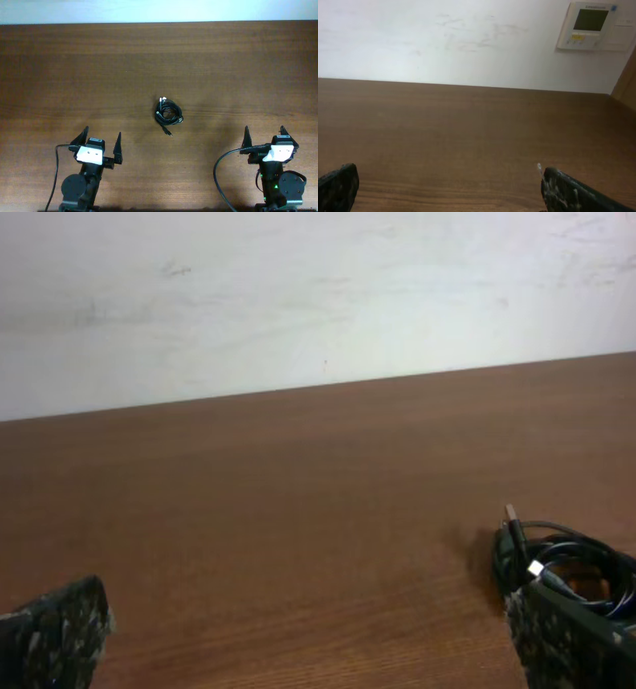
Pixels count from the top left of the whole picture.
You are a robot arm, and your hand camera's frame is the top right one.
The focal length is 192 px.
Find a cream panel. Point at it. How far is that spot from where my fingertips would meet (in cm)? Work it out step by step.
Where the fingertips would meet: at (451, 175), depth ≈ 9.5 cm
Cream panel: at (593, 25), depth ≈ 55.2 cm
Forward = object depth − fingertip depth = 55.2 − 9.5 = 45.7 cm
Right of the fingertips ≈ 41.3 cm
Down from the fingertips ≈ -26.8 cm
Distance = √(forward² + right² + down²) = √(45.7² + 41.3² + (-26.8)²) = 67.2 cm
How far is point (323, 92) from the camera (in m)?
0.526
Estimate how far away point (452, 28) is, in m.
0.552
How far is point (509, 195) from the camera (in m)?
0.282
